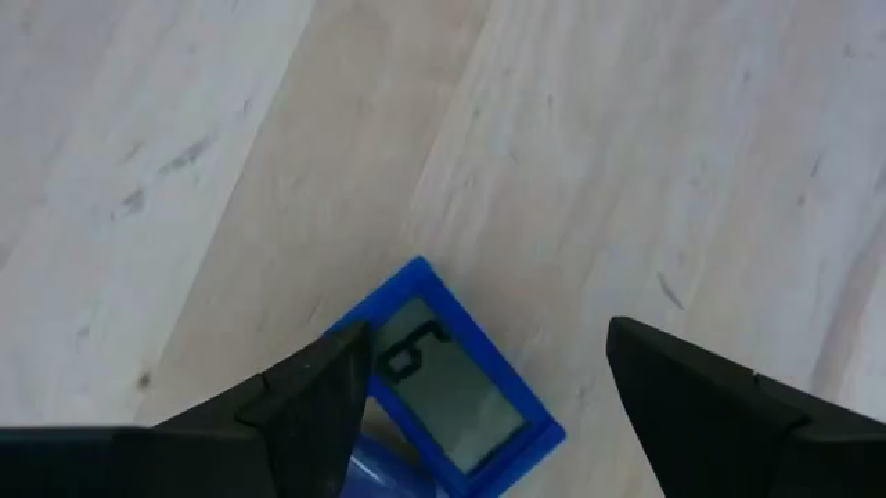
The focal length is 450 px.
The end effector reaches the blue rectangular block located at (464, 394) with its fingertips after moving 0.5 centimetres to the left, 2.0 centimetres down and 0.2 centimetres forward.
